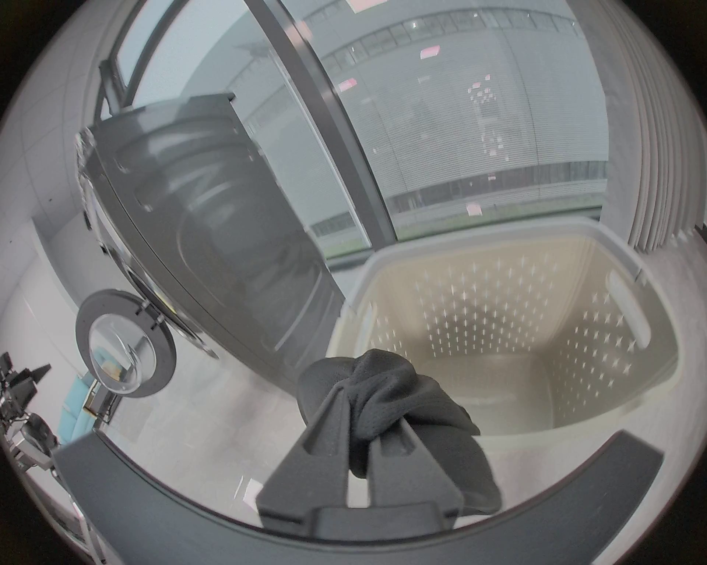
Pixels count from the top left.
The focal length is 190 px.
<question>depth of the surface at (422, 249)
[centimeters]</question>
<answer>The surface at (422, 249) lies at roughly 28.4 centimeters from the camera.</answer>
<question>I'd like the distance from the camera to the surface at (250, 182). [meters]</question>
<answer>The estimated depth of the surface at (250, 182) from the camera is 0.391 meters.</answer>
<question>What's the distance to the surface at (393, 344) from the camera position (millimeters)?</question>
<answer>The surface at (393, 344) is at a depth of 352 millimeters.</answer>
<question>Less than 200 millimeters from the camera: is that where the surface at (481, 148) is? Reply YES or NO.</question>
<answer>NO</answer>
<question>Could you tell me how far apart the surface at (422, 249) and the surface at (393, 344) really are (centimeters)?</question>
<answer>Between the surface at (422, 249) and the surface at (393, 344), the distance is 18.6 centimeters.</answer>
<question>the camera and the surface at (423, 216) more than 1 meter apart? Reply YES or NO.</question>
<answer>NO</answer>
